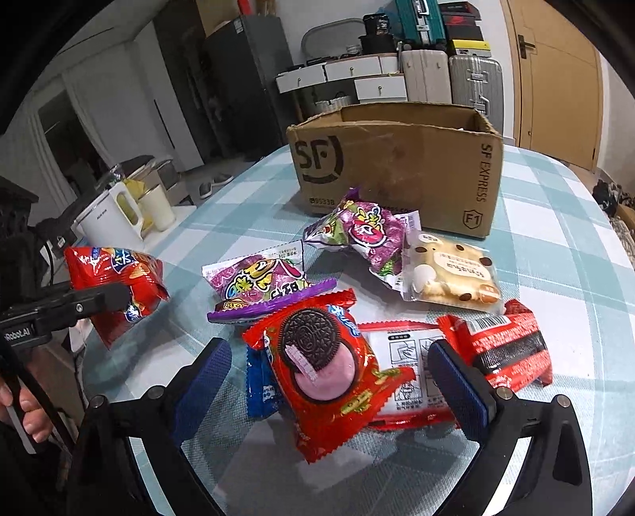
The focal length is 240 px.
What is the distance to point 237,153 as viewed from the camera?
242.1 centimetres

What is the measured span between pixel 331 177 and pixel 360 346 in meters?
0.19

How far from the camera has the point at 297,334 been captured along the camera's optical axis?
116 mm

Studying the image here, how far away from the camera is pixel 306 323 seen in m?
0.12

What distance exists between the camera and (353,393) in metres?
0.10

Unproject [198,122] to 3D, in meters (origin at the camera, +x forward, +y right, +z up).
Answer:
(2.271, -1.623, 1.886)

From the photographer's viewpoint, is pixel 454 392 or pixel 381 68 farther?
pixel 381 68

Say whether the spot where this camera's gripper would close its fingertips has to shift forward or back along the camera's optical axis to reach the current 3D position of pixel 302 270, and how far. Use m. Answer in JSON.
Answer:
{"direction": "forward", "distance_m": 0.076}

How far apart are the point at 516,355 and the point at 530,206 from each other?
0.25 metres

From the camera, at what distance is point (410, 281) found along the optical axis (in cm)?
15.9

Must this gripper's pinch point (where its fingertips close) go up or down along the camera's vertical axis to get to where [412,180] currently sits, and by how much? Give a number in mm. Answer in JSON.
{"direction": "up", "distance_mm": 122}

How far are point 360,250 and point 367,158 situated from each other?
0.317 ft

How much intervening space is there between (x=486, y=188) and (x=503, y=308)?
10.3 centimetres

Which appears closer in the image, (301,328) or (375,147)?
(301,328)

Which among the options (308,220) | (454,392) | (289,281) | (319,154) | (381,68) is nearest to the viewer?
(454,392)

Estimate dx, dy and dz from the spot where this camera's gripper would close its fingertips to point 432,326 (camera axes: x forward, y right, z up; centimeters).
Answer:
(1.1, 6.4, 0.4)

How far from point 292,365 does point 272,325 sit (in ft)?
0.09

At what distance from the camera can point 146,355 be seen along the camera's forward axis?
0.664 ft

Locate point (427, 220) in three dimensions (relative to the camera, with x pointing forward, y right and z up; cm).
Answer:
(22.7, 9.9, 5.3)

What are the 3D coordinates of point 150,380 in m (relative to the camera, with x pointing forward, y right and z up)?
(0.178, -0.179, -0.107)

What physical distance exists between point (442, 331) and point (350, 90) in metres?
2.11

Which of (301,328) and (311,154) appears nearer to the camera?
(301,328)

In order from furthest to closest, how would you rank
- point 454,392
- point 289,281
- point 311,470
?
point 289,281 > point 311,470 > point 454,392

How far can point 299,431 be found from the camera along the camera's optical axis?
9.9 cm

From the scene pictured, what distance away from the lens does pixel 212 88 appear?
1.83 metres

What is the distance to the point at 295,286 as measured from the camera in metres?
0.18

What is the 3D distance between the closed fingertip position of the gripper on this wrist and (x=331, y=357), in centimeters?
2.5
